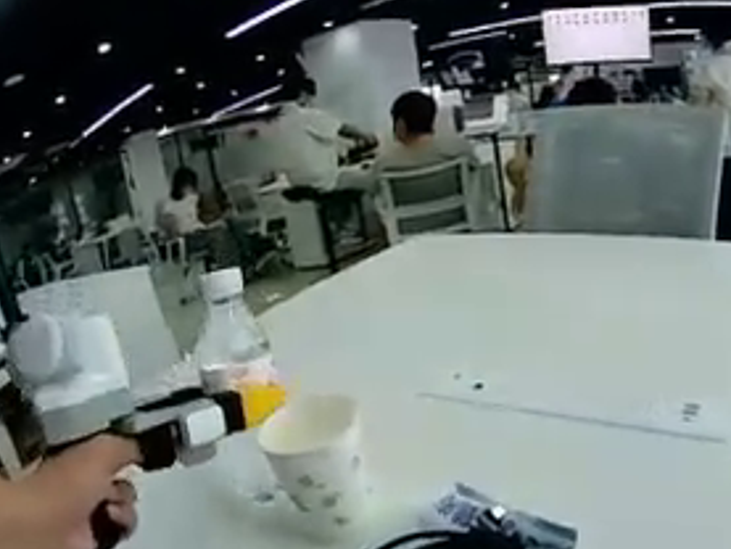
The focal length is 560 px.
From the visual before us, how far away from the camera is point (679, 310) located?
592 mm

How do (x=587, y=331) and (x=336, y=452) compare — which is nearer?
(x=336, y=452)

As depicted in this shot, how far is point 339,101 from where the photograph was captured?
5941 millimetres

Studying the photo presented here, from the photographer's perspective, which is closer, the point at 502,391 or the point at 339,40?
the point at 502,391

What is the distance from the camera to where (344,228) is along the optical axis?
427.4 centimetres

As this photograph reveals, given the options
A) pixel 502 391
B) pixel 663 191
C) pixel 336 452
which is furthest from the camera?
pixel 663 191

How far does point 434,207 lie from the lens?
305.5 cm

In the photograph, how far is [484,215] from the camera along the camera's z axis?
3260 mm

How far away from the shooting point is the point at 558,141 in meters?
1.187

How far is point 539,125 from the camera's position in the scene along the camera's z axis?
123.1cm

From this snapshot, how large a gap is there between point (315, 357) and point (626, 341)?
377 millimetres

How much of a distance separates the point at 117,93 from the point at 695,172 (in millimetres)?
6443

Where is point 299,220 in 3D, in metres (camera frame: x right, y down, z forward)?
(-0.543, -0.450, 4.548)

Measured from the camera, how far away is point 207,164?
6.006 m

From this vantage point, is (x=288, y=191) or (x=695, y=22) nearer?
(x=288, y=191)

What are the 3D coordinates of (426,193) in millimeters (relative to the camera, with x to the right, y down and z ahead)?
(314, -440, 3033)

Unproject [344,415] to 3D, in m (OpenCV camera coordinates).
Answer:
(-0.015, 0.094, 0.373)

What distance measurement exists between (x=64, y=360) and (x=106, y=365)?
2.8 centimetres

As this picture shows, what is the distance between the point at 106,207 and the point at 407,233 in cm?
423.9

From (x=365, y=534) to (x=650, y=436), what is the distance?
0.232m

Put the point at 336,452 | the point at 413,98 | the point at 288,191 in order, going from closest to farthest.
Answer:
the point at 336,452 → the point at 413,98 → the point at 288,191

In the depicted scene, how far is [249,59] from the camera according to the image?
20.966 feet

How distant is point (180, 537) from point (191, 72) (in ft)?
21.858
